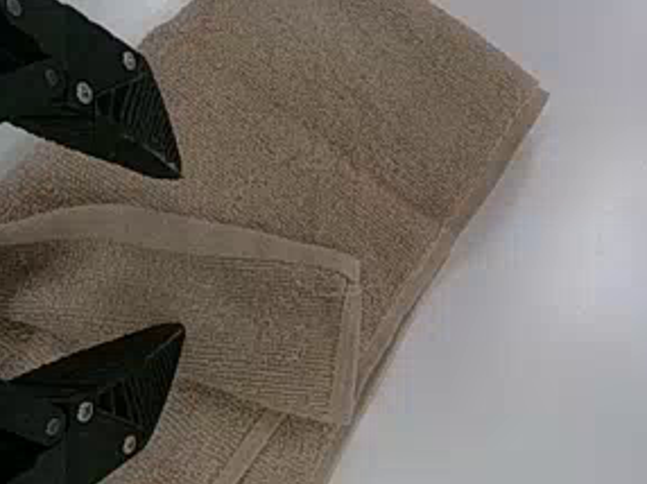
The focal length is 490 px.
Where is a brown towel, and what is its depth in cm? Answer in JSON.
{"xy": [356, 111], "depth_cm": 25.9}
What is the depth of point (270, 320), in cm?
22.3
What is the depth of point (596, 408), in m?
0.268
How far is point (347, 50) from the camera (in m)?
0.266
